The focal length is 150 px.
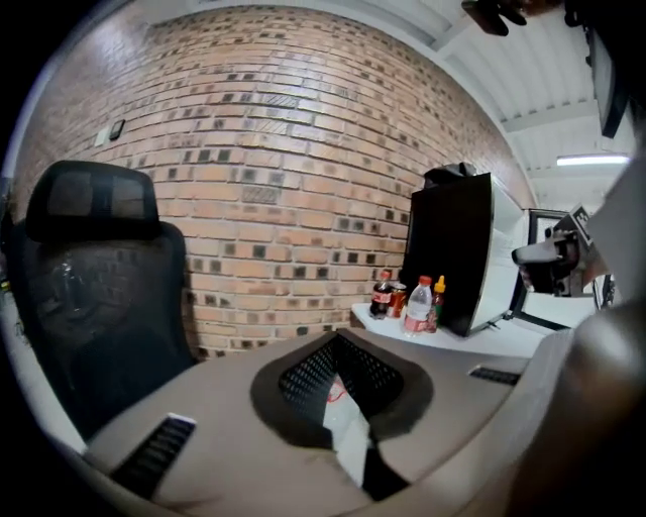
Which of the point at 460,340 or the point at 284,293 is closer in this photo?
the point at 460,340

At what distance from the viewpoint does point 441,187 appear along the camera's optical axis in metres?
0.442

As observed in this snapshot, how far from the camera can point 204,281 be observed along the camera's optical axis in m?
0.402

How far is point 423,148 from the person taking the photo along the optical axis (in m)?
0.572

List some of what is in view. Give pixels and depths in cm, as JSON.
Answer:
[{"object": "fridge", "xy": [454, 253], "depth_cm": 39.7}]

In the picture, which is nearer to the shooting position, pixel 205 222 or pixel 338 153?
pixel 205 222

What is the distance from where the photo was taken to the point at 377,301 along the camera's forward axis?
0.447 metres

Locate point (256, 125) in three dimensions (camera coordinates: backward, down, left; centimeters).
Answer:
(-38.0, -41.7, 25.1)

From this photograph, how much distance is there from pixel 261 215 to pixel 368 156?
17.01 inches

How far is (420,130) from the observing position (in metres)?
0.556

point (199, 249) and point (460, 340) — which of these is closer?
point (460, 340)

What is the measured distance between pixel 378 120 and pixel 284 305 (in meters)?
0.797

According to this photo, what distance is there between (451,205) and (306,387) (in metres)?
0.566

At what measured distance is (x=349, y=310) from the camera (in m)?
0.569

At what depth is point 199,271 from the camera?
0.394 m

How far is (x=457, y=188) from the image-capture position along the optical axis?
0.379 metres

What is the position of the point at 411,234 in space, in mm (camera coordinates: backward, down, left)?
(-588, -77, -317)

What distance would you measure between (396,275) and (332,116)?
0.664 metres
